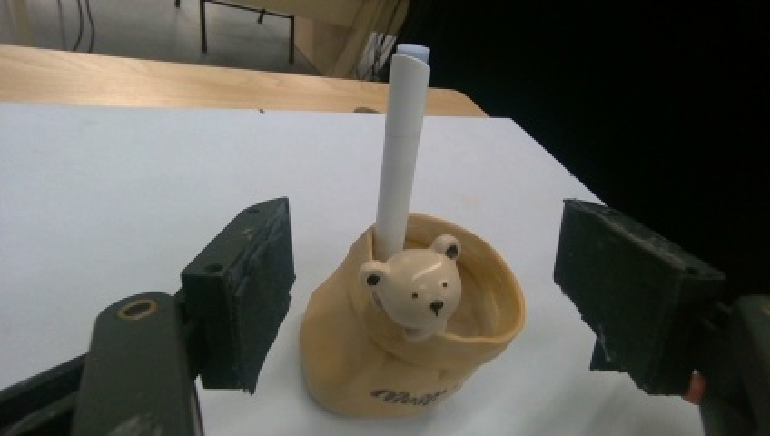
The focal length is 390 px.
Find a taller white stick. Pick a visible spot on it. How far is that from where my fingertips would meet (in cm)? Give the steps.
Where the fingertips would meet: at (420, 240), depth ≈ 11.2 cm
Taller white stick: at (409, 69), depth ≈ 12.8 cm
Ahead = object depth - fingertip depth = 12.8 - 11.2 = 1.6 cm
Right of the fingertips ≈ -0.2 cm
Down from the fingertips ≈ -5.5 cm
Distance = √(ahead² + right² + down²) = √(1.6² + (-0.2)² + (-5.5)²) = 5.7 cm
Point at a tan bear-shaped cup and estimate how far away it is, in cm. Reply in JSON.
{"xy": [394, 347], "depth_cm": 14.4}
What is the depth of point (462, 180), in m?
0.40
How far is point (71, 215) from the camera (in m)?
0.20
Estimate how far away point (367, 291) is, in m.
0.14
